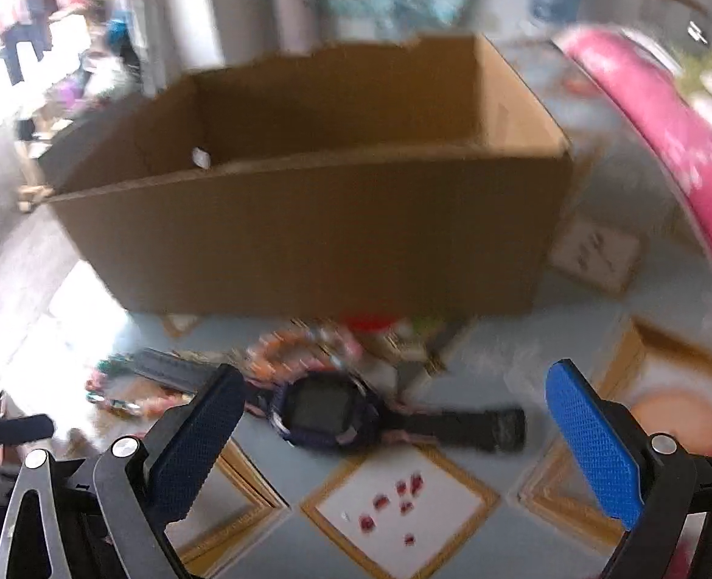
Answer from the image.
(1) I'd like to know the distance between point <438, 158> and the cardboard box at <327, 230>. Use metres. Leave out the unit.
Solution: 0.060
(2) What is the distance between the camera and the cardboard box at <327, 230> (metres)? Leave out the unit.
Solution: 0.166
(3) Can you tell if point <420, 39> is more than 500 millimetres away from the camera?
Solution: no
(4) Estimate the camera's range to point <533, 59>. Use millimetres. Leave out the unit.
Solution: 452
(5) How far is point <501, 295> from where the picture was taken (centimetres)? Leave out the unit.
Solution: 18.3
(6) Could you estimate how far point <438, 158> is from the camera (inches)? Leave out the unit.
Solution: 5.1
